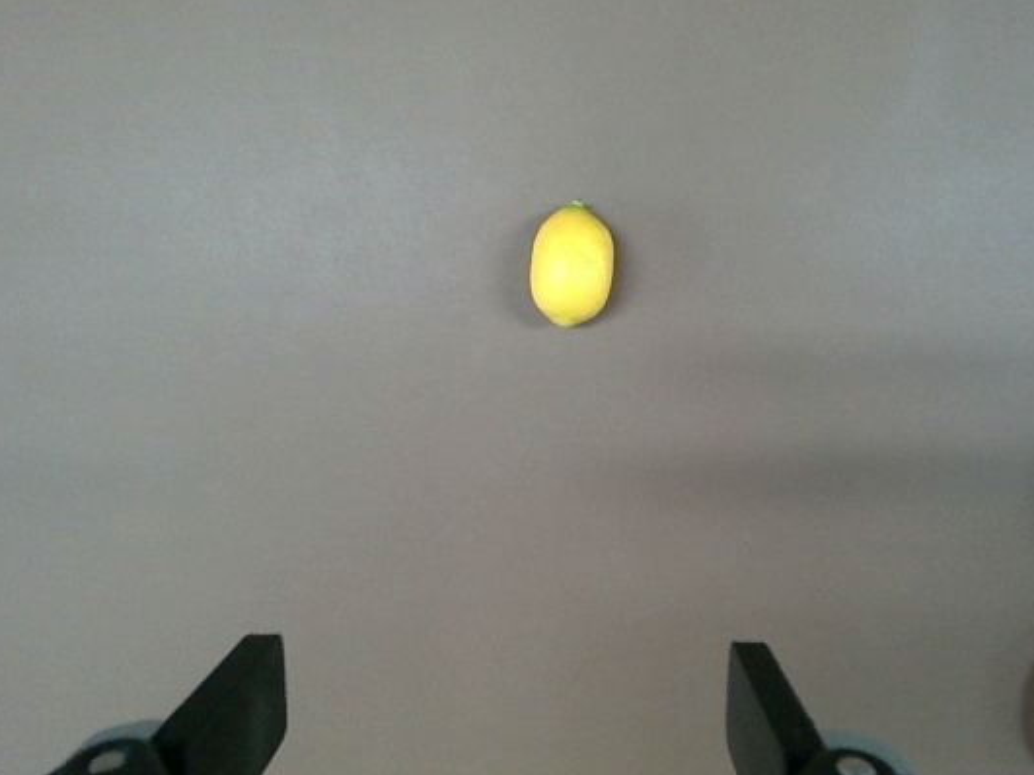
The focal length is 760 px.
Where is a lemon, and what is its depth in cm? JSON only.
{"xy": [573, 250], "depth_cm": 53.2}
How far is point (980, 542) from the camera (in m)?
0.626
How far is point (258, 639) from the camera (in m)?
0.144
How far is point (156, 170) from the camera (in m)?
0.590
